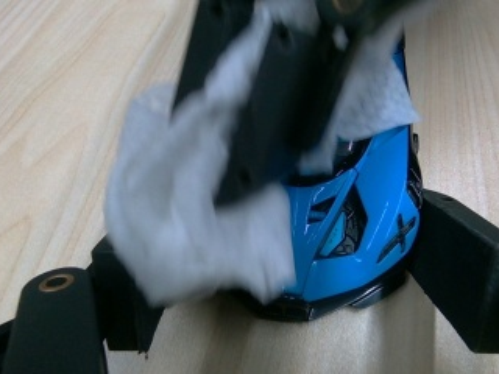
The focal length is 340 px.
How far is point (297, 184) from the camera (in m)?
0.086
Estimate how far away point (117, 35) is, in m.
0.161
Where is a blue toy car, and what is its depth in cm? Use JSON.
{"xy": [356, 206], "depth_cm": 8.1}
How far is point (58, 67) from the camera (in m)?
0.153
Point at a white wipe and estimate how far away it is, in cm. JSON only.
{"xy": [195, 250], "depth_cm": 6.7}
